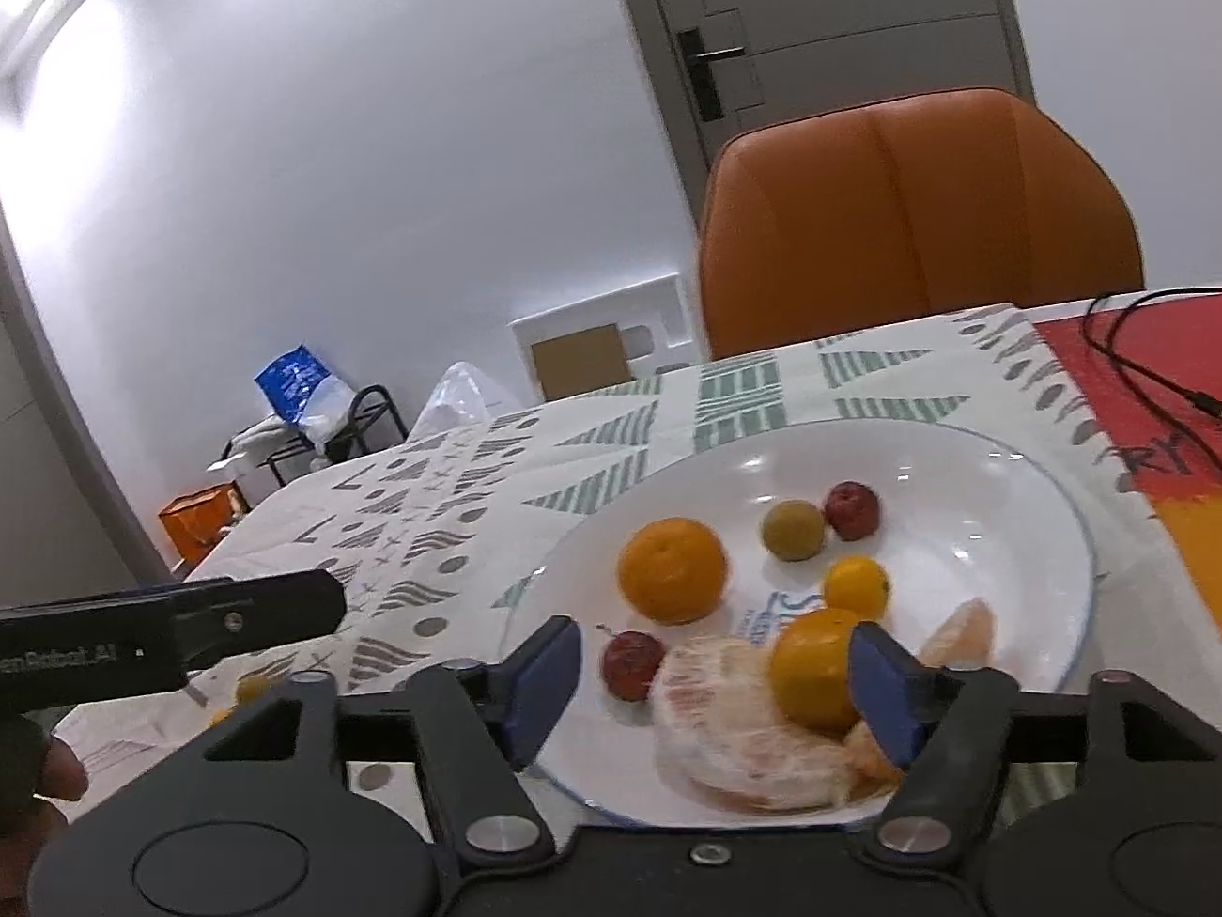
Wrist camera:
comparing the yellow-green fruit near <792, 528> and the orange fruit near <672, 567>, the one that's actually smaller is the yellow-green fruit.
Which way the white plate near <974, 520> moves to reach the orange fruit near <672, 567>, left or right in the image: left.
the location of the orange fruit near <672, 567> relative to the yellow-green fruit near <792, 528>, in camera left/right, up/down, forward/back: 4.8 cm to the left, 1.3 cm down and 2.1 cm back
